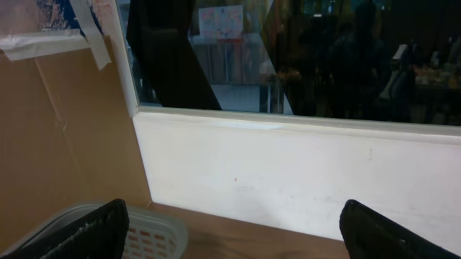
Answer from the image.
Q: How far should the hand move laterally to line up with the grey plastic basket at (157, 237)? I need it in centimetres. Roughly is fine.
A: Left: 15 cm.
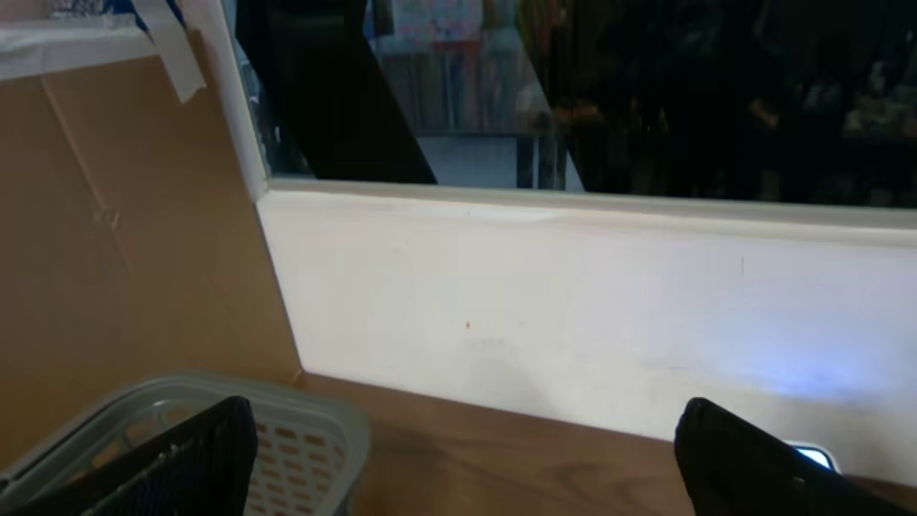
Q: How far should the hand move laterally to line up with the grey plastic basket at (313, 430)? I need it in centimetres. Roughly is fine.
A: Left: 15 cm.
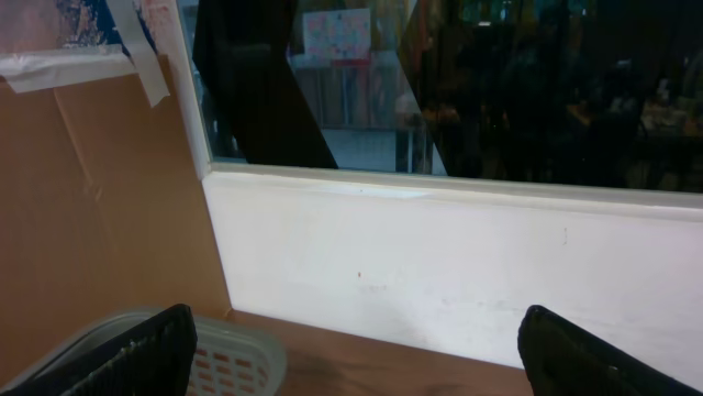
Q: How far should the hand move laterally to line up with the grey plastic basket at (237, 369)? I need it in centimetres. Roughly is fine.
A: Left: 15 cm.
